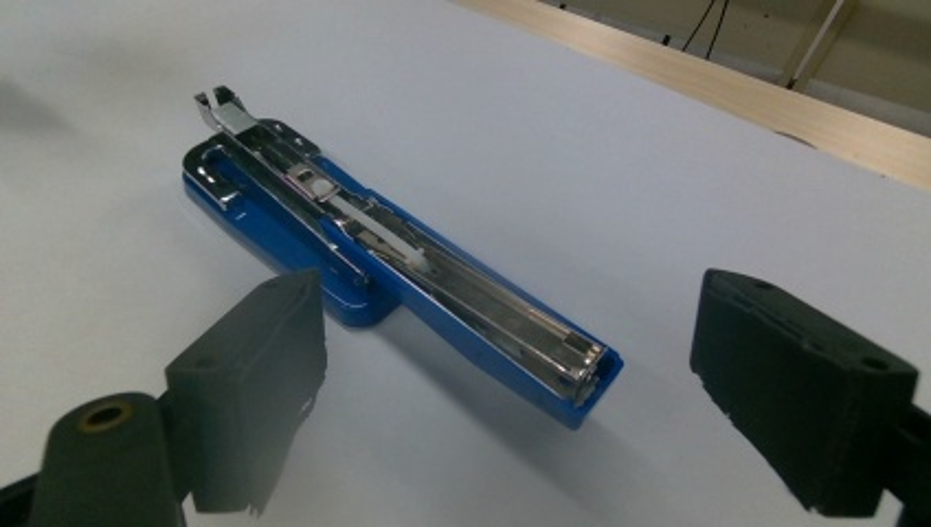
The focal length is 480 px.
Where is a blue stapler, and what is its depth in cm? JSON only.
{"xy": [312, 220], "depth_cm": 18.9}
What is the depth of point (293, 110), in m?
0.278
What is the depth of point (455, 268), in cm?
15.7
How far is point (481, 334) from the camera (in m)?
0.140
